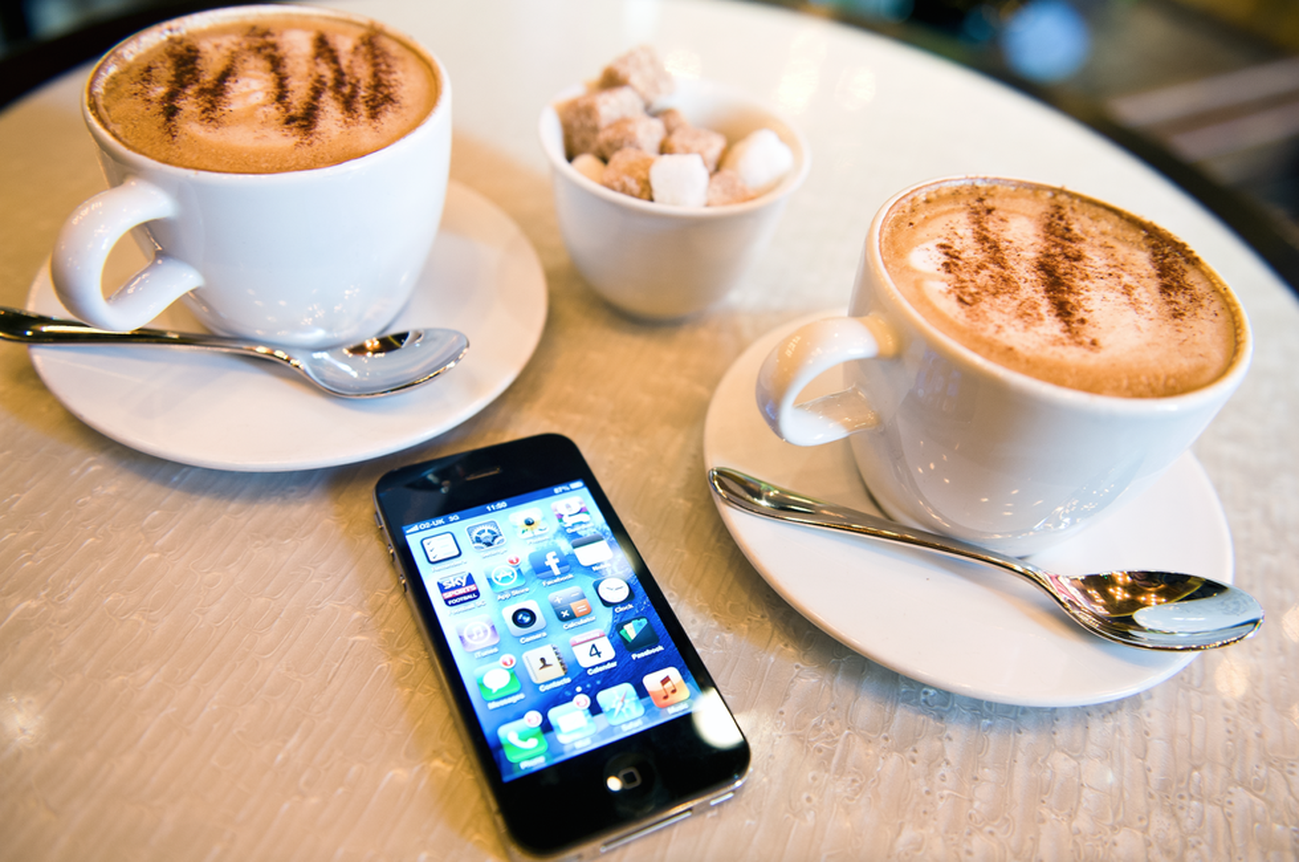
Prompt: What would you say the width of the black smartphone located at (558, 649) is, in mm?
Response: That'd be about 56 millimetres.

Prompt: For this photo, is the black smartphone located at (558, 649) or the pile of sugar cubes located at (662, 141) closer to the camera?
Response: The black smartphone, I think.

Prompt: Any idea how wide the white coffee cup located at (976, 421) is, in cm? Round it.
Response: About 10 centimetres, judging by the image.

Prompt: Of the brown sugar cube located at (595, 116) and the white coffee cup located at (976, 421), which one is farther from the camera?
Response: It's the brown sugar cube.

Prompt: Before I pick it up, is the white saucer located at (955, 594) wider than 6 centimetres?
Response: yes

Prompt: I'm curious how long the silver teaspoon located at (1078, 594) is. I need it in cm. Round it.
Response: Looks like 14 centimetres.

